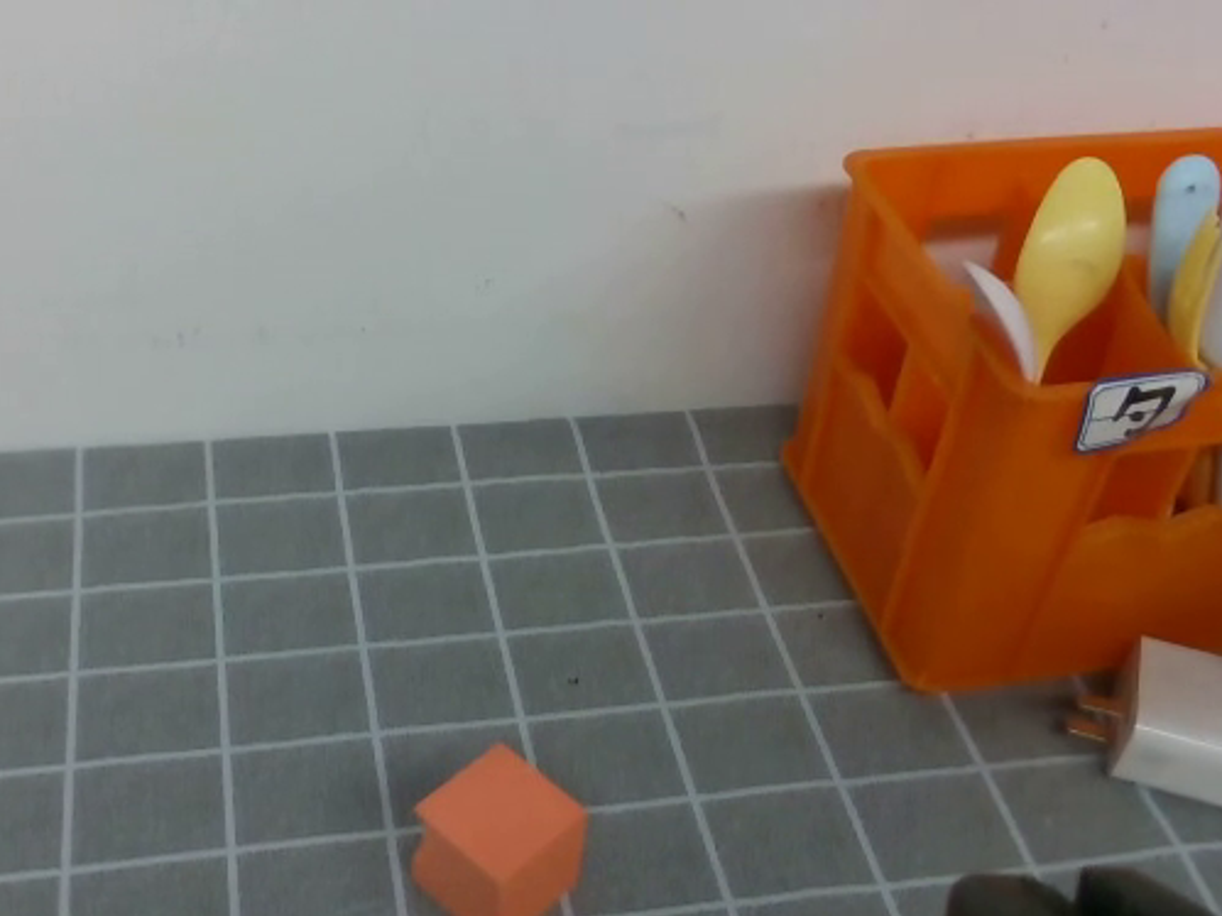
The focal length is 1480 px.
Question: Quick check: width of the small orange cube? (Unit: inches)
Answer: 2.0 inches

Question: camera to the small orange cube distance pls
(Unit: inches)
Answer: 16.6 inches

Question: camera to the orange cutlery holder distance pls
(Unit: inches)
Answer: 18.7 inches

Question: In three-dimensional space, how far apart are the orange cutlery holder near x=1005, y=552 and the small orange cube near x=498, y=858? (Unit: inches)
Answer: 7.6 inches

